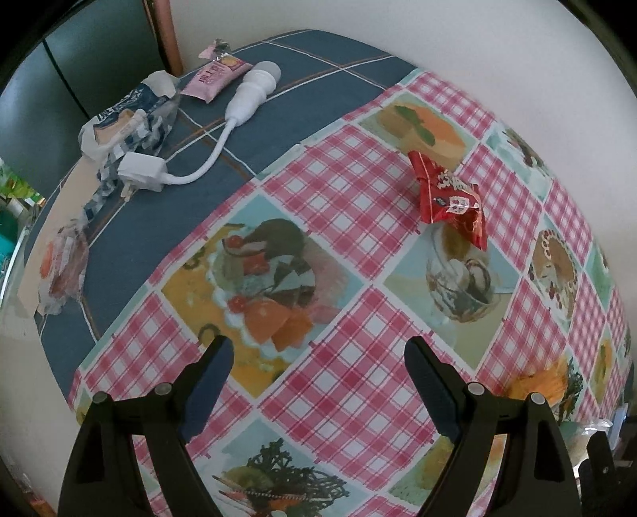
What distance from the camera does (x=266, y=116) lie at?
8.82 inches

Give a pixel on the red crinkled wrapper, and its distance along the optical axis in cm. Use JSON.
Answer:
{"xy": [450, 199], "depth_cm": 15.9}

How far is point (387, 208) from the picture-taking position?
19.7 cm

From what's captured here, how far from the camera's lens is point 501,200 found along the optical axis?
0.21m

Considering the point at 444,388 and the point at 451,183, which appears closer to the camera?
the point at 444,388

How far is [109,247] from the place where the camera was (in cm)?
17.4

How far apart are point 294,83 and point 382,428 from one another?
383 mm

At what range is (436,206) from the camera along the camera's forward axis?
0.16 meters

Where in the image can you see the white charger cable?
(217, 150)

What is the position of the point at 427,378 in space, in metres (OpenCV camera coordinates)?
(0.045, 0.042, 0.085)

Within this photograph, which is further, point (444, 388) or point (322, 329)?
point (322, 329)

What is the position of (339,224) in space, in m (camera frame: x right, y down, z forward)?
(0.017, -0.038, 0.191)

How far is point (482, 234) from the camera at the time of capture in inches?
7.03

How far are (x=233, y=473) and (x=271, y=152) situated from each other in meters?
0.28

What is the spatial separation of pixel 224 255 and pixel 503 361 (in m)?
0.26

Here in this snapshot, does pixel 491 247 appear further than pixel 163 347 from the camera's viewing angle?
Yes

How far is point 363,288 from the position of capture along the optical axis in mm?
177

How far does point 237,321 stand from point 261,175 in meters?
0.13

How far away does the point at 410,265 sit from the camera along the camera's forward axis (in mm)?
184
